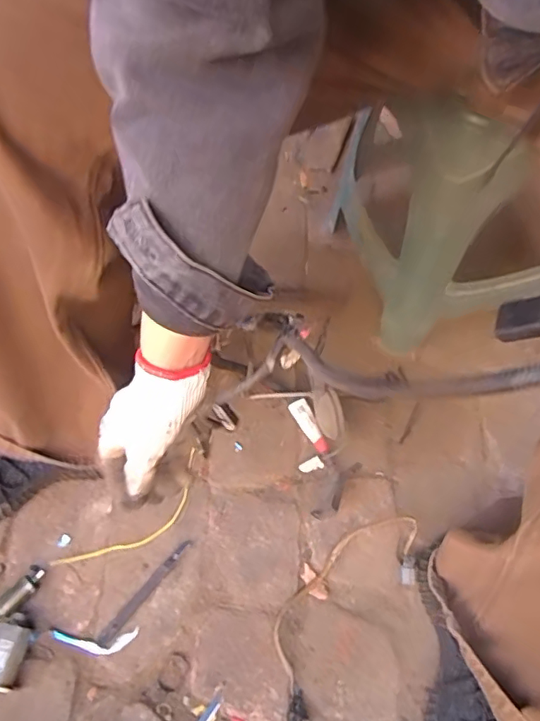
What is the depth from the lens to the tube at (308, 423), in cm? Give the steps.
Opposite edges: (294, 401), (325, 454)
Physical size across the line of sight ≈ 8.0 cm
Size in pixels = √((325 - 294)² + (454 - 401)²) = 61 px
Focal length ≈ 530 px
Depth = focal length · physical size / size in pixels = 530 · 8.0 / 61 = 69.5 cm
